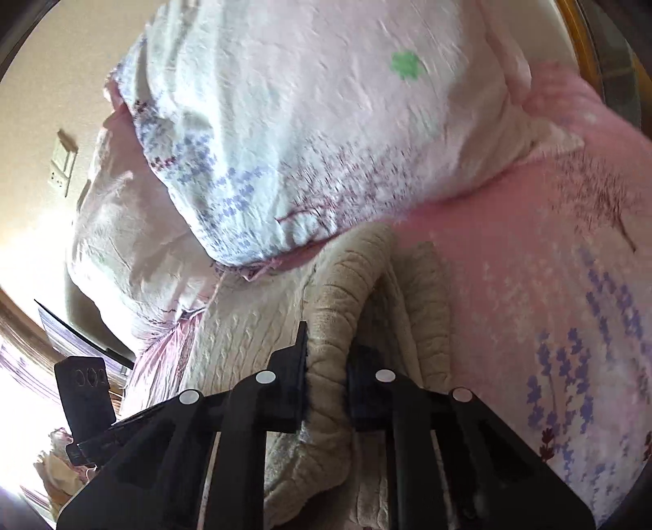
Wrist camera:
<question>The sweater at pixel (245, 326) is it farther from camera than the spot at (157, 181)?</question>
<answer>No</answer>
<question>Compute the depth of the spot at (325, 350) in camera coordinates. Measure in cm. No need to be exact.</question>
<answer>9</answer>
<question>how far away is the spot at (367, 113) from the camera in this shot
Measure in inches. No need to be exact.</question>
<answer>6</answer>
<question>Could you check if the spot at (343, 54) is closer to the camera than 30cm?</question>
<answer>Yes</answer>
